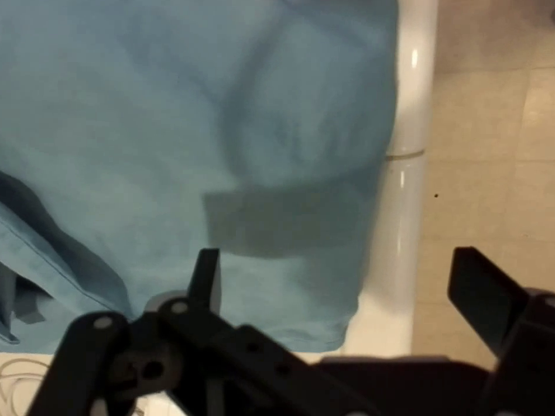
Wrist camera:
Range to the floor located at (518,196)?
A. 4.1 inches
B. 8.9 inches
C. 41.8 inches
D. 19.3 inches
C
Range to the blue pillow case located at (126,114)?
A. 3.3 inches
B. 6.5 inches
B
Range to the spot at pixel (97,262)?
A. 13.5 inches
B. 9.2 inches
B
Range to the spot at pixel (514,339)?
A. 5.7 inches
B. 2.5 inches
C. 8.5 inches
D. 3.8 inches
D
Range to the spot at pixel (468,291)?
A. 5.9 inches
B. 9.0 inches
A
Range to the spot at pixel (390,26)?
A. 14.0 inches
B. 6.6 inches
B
